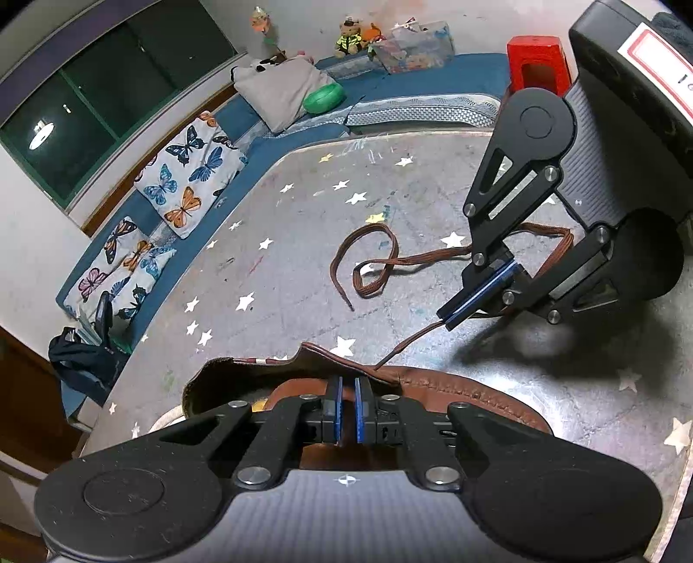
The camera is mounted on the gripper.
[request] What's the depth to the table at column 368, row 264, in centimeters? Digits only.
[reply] 31.4
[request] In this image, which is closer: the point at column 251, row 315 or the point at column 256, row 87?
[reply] point at column 251, row 315
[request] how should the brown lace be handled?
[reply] grip it gently near its end and pull slowly so it doesn't snag or knot.
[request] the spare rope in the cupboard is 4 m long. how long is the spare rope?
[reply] the spare rope is 4 m long.
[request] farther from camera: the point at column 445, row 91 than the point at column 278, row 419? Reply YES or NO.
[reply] YES
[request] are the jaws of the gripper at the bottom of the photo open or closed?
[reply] they're nearly closed, with just a narrow gap between the blue-lined tips.
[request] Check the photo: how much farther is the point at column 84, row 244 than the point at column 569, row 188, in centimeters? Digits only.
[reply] 128.2
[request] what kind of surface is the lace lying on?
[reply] a grey tabletop with white stars
